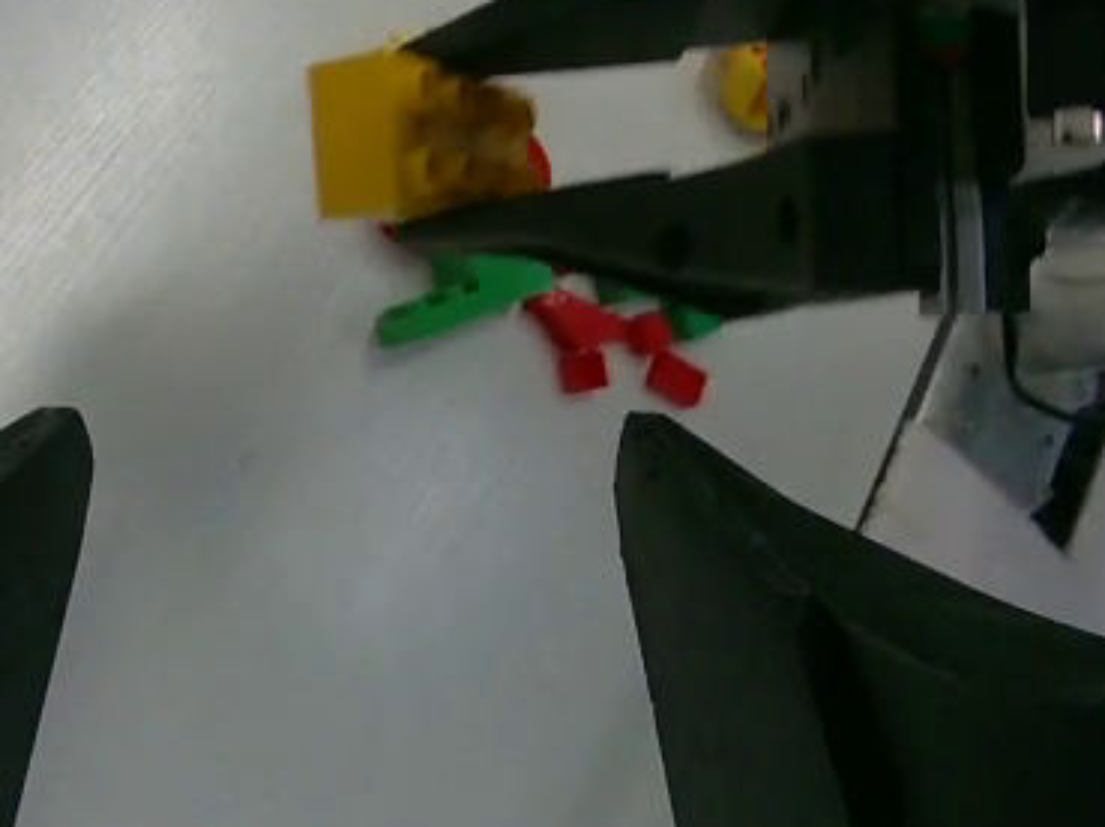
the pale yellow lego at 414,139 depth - 22.9 centimeters
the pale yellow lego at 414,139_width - 3.0 centimeters
